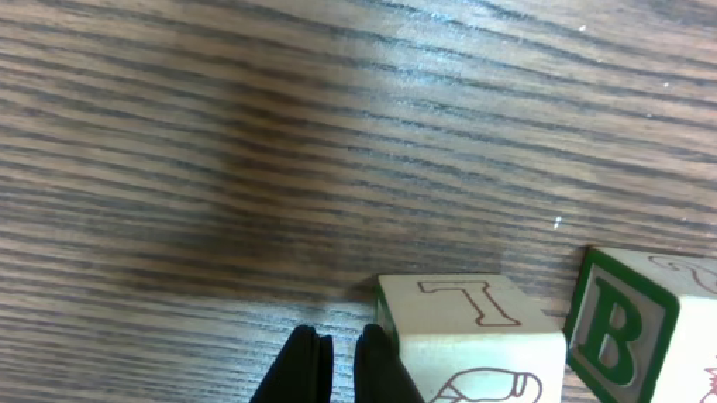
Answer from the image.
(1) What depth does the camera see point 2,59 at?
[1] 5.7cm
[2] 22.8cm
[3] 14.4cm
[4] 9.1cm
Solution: 4
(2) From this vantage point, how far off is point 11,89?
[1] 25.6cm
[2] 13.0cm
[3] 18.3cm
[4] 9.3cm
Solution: 4
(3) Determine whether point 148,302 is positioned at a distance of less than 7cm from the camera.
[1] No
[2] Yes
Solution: 1
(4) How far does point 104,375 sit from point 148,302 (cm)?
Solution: 2.3cm
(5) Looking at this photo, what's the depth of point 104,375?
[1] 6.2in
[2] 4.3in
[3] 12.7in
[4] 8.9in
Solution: 2
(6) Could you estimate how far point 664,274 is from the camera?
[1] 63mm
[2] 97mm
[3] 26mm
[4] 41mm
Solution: 2
